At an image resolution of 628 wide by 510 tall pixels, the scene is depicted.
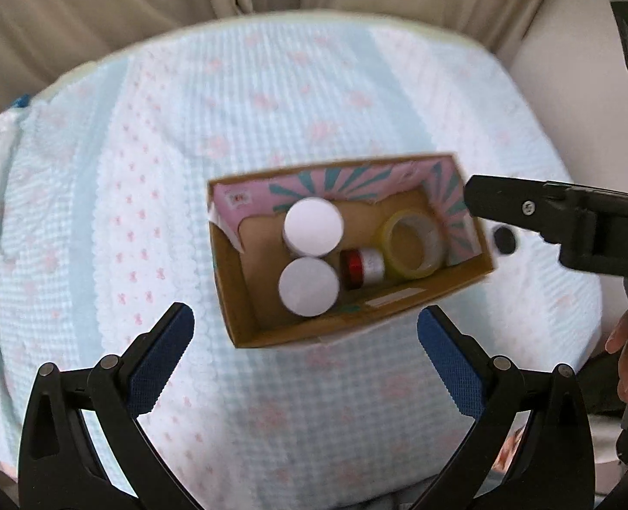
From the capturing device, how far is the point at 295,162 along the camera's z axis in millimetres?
369

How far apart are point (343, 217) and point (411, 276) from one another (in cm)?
12.1

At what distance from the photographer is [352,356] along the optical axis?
32.3 centimetres

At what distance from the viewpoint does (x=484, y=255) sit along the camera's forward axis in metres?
0.29

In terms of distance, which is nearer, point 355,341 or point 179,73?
point 355,341

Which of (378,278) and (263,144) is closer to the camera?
(378,278)

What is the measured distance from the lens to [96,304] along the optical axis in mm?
285

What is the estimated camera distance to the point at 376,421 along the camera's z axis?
30.5 centimetres

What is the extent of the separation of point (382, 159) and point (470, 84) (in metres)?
0.47

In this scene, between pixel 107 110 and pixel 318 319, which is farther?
pixel 107 110

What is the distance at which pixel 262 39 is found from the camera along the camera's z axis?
1.379 ft

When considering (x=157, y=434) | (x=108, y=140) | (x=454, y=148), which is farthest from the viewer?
(x=454, y=148)

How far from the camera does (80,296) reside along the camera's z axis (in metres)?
0.28

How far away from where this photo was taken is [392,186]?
1.164 ft

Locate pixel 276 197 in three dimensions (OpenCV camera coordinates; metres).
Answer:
(-0.045, -0.070, 0.314)

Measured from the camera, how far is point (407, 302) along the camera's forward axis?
26.5 centimetres

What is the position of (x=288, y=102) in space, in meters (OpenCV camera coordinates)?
(-0.041, -0.253, 0.391)

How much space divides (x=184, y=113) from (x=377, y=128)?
32.9 centimetres

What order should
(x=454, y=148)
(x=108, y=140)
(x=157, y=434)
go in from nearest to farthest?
(x=157, y=434) < (x=108, y=140) < (x=454, y=148)

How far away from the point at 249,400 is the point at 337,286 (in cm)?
18.4

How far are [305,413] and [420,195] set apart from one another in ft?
1.16

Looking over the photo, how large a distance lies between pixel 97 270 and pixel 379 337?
16.15 inches

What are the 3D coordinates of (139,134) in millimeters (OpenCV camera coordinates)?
(-296, -198, 345)
